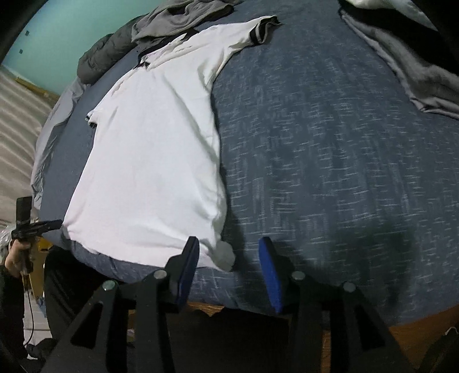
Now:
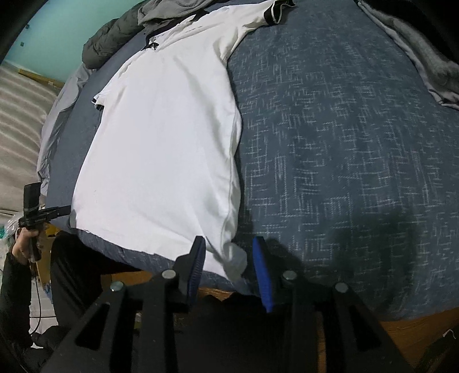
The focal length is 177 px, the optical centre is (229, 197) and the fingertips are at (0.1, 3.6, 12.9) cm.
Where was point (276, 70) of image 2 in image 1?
[258, 92]
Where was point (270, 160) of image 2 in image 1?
[250, 181]
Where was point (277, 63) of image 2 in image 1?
[259, 85]
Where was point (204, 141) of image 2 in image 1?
[190, 160]
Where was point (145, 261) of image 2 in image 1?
[136, 277]
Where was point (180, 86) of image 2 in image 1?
[168, 107]
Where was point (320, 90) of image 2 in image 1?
[298, 110]
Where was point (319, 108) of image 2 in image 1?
[297, 129]
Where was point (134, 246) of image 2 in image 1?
[126, 257]
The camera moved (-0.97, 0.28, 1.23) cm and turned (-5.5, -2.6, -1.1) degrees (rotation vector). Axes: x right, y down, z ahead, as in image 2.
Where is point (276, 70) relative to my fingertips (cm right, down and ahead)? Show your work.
In image 1: (258, 92)
Lens distortion: too large to triangulate
Depth: about 17.9 cm
Right of the camera: about 6.1 cm
Down from the camera: about -16.4 cm
Offset = (right, down, depth) - fingertips = (6.1, -16.4, 17.9) - (0.1, 3.6, 12.9) = (6.0, -20.0, 5.0) cm
Between the fingers? no
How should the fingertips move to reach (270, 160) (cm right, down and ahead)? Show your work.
In image 1: (250, 181)
Lens distortion: too large to triangulate
Depth: about 15.3 cm
Right of the camera: about 3.7 cm
Down from the camera: about -3.3 cm
Offset = (right, down, depth) - fingertips = (3.7, -3.3, 15.3) - (0.1, 3.6, 12.9) = (3.6, -6.9, 2.4) cm
Between the fingers? no
